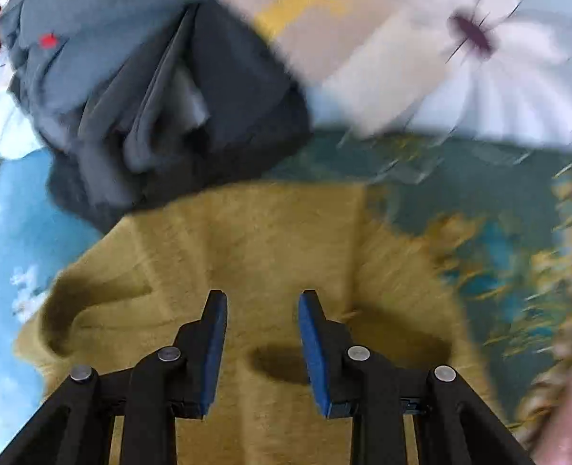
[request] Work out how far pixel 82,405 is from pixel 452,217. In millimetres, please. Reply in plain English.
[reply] About 241 mm.
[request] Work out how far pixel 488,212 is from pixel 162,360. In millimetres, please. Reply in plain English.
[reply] About 238 mm.
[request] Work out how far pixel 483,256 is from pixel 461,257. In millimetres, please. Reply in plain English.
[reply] About 20 mm.
